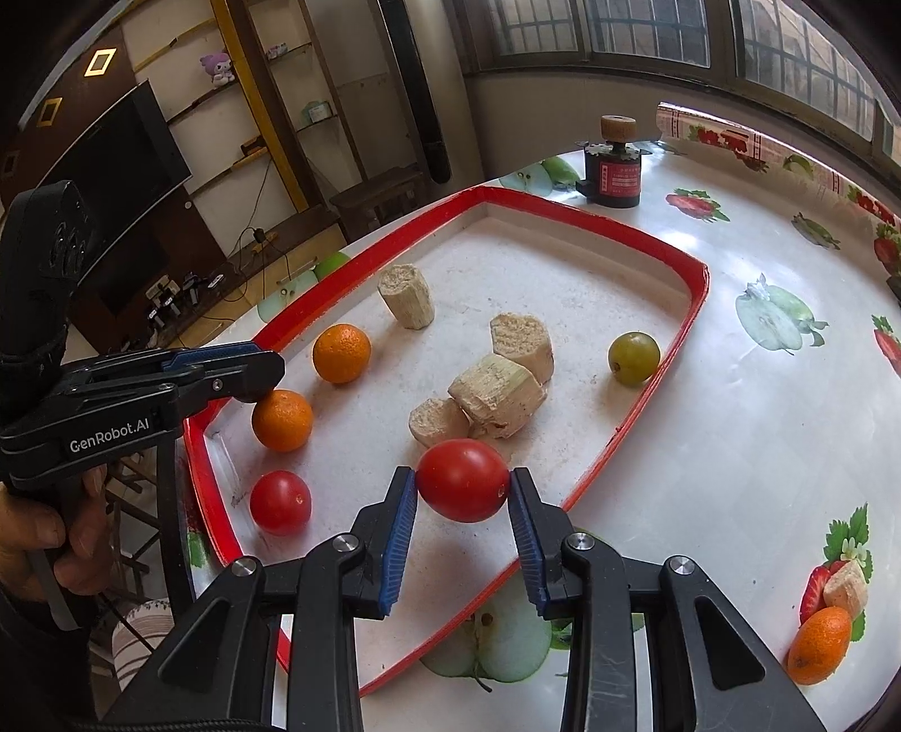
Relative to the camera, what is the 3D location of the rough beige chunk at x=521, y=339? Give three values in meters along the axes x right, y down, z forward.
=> (0.028, -0.022, 0.157)
